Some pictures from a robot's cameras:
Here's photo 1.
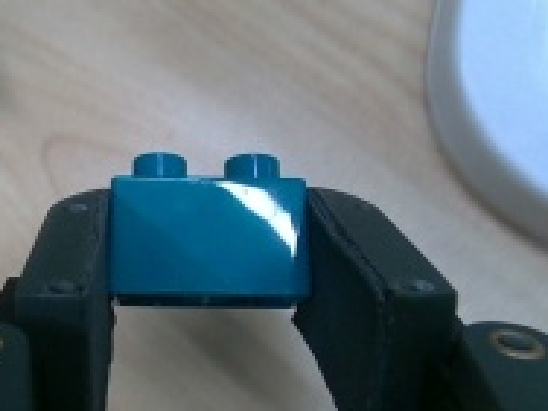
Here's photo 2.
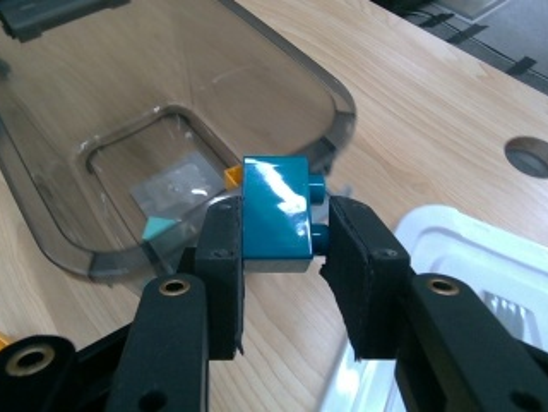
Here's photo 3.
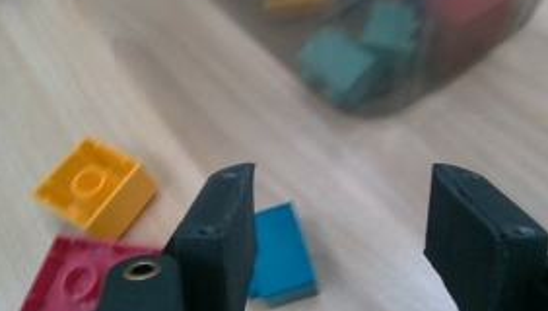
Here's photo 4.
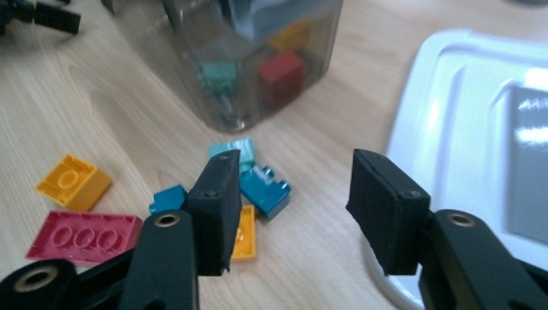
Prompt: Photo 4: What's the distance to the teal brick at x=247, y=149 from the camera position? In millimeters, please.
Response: 201 millimetres.

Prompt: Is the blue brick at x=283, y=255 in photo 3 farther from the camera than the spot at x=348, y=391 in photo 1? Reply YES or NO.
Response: YES.

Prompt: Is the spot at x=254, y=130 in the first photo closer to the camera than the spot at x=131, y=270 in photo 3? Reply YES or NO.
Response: NO.

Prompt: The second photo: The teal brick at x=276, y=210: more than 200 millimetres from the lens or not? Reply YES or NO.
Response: NO.

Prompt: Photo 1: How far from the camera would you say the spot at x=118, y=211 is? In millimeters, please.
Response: 94 millimetres.

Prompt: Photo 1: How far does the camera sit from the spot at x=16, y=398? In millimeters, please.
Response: 58 millimetres.

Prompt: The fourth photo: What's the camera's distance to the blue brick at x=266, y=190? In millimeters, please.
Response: 183 millimetres.

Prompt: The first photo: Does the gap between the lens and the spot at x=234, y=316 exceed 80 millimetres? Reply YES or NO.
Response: YES.

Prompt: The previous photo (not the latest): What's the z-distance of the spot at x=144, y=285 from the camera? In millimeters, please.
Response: 66 millimetres.

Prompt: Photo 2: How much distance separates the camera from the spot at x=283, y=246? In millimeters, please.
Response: 94 millimetres.

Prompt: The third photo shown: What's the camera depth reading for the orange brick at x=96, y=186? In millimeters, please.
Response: 173 millimetres.

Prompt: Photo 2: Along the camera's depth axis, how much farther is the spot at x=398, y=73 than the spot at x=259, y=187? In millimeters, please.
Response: 301 millimetres.

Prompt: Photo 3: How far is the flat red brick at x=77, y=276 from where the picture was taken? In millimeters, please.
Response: 159 millimetres.

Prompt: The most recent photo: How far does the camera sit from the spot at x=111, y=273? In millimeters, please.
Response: 62 millimetres.

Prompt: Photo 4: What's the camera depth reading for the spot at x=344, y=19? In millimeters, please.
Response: 292 millimetres.

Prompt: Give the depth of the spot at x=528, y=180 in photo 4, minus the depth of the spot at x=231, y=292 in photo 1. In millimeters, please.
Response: 76 millimetres.

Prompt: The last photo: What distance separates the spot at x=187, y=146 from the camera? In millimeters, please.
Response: 223 millimetres.

